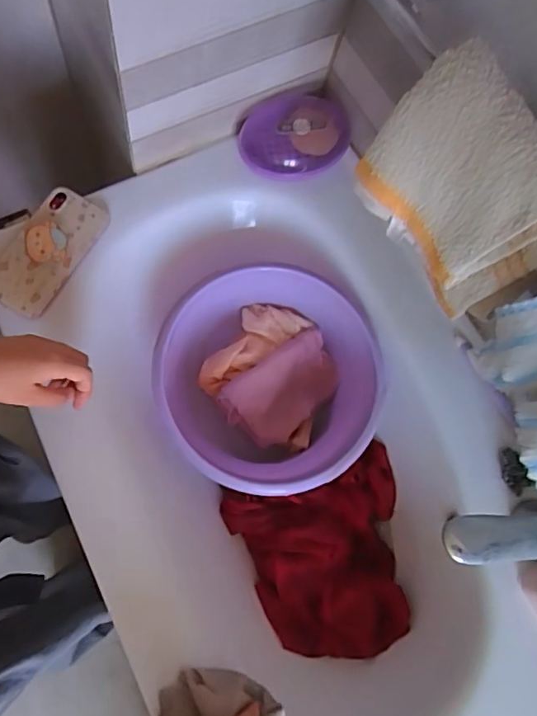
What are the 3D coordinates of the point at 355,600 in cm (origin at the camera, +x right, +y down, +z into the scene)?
(9.1, 26.3, 61.0)

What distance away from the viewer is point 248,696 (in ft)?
1.630

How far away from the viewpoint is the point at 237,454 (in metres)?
0.655

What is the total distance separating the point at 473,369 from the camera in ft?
1.992

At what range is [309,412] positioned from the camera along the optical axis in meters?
0.650

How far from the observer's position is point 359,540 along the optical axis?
67.6 centimetres

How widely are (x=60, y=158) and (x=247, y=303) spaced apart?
48.9 cm

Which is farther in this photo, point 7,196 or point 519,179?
point 7,196

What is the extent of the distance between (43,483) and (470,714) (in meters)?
0.552

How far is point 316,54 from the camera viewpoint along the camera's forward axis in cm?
59.3

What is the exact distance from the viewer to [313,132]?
606 millimetres

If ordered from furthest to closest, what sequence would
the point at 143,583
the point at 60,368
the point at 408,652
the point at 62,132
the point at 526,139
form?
the point at 62,132, the point at 408,652, the point at 143,583, the point at 60,368, the point at 526,139

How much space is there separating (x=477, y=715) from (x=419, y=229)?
1.485 ft

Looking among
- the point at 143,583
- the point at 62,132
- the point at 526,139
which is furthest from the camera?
the point at 62,132

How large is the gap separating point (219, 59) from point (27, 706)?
1300 mm

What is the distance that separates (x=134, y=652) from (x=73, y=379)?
253 millimetres

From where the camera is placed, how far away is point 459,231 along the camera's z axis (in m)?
0.426

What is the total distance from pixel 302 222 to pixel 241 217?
7.5cm

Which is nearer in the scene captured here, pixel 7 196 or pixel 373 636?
pixel 373 636

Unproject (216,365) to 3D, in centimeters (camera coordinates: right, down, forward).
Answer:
(-6.6, 0.8, 65.3)

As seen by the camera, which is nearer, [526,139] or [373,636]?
[526,139]

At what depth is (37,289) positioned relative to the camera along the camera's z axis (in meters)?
0.547

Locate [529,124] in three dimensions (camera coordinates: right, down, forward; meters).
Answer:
(0.172, -0.157, 0.368)
